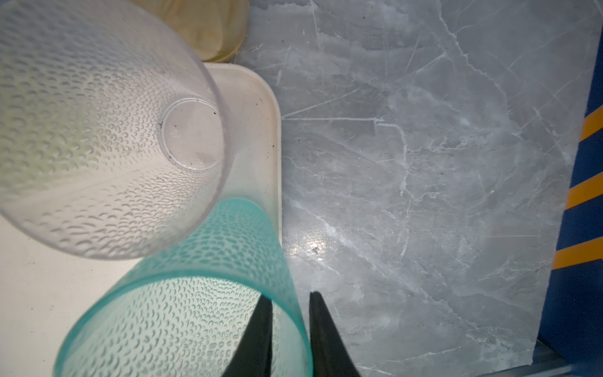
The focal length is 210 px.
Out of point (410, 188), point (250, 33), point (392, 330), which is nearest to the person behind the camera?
point (250, 33)

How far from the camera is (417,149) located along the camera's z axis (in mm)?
192

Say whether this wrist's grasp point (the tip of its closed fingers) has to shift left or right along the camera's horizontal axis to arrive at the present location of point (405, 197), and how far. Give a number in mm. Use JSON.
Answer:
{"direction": "right", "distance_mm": 106}

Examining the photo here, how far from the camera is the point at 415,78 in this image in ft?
0.586

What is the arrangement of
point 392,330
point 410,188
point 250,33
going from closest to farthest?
point 250,33
point 410,188
point 392,330

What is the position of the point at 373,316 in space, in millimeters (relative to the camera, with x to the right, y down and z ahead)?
(83, 131, 221)

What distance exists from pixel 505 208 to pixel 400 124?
0.149m

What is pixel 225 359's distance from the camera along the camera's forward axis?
111 millimetres

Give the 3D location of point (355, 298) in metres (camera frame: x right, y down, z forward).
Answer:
(0.062, 0.110, 0.213)

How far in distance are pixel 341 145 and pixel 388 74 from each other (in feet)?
0.217

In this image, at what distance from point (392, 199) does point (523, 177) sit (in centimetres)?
14.2

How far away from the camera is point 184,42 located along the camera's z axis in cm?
6.3

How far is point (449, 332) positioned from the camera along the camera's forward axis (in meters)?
0.241

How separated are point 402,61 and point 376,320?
23.4 centimetres

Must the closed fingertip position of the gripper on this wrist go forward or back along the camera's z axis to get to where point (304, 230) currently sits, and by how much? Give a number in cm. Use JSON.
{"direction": "forward", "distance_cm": 9.7}

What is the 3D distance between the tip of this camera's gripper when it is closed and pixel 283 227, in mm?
94

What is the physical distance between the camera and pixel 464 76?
0.185 meters

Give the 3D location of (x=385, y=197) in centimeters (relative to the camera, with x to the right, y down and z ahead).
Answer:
(8.5, 1.3, 19.6)

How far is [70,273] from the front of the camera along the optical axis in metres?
0.167

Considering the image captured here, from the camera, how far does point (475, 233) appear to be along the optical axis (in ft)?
0.718

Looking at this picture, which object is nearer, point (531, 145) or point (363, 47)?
point (363, 47)

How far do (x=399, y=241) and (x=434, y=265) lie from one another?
51 mm

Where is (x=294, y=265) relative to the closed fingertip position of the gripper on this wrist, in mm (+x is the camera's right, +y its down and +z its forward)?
(1, 21, 102)

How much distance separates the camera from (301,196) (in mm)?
184

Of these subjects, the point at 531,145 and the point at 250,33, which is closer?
the point at 250,33

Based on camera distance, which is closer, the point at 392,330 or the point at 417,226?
the point at 417,226

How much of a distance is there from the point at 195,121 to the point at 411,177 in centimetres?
19.0
